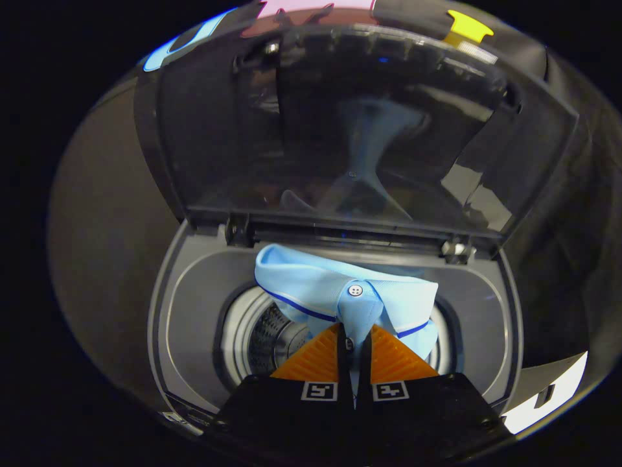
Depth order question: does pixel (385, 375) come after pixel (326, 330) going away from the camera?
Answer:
no
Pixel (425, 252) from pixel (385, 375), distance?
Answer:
0.170m
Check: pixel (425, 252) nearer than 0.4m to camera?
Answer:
yes
